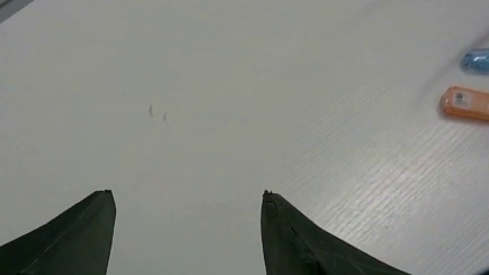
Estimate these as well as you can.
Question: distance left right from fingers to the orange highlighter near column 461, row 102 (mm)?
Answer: right 239

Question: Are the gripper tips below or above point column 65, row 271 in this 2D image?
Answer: above

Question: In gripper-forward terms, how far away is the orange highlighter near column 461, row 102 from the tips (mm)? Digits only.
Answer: 202

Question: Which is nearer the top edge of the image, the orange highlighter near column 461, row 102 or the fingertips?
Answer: the orange highlighter near column 461, row 102

